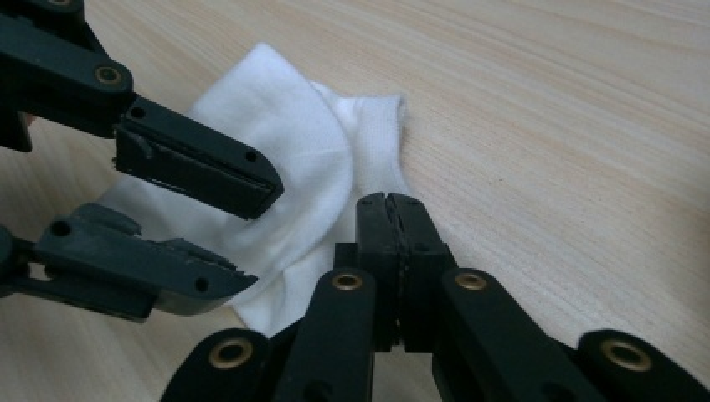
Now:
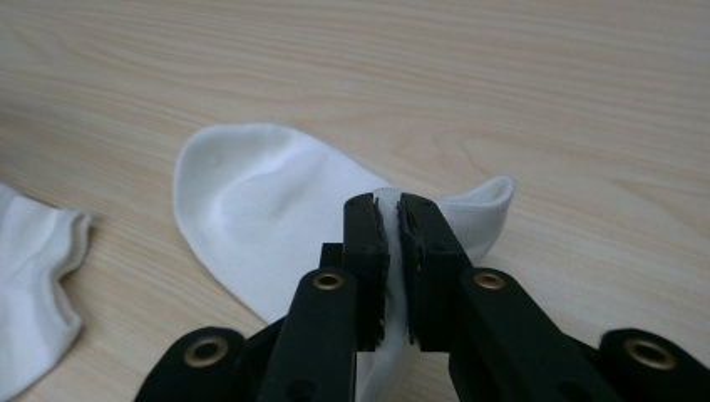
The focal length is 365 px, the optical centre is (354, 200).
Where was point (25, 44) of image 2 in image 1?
out of view
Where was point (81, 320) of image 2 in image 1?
hidden
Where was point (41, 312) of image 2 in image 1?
hidden
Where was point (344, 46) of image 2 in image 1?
out of view
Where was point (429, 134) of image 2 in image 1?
out of view
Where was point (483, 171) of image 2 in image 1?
out of view
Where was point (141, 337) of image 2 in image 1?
hidden
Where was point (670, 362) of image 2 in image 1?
on the gripper
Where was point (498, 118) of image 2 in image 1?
out of view
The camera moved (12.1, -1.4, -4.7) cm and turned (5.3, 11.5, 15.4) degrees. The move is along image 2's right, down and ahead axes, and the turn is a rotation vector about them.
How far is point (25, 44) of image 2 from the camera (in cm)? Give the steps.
Same point in image 1: out of view, so can't triangulate
Depth ≈ 27.4 cm
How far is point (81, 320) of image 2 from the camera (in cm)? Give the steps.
Same point in image 1: hidden, so can't triangulate
Depth ≈ 14.7 cm
